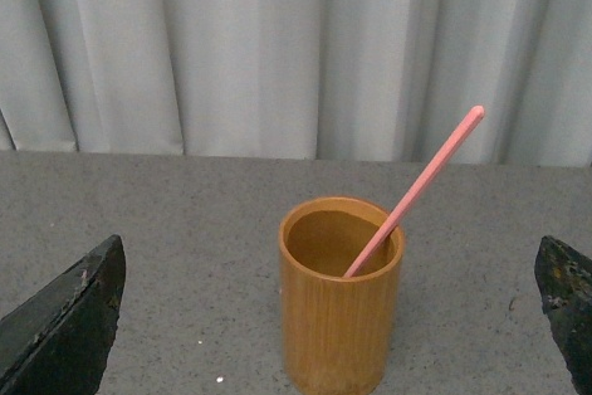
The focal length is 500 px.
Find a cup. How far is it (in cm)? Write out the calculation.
Position in the image: (336, 316)
Edges: (282, 300), (395, 300)
Apparent span = 395 - 282 = 113 px
True span: about 7.4 cm
Distance from the camera = focal length * true span / apparent span = 500 * 7.4 / 113 = 32.7 cm
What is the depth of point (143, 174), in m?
0.611
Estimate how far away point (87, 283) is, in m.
0.082
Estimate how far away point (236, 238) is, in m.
0.516
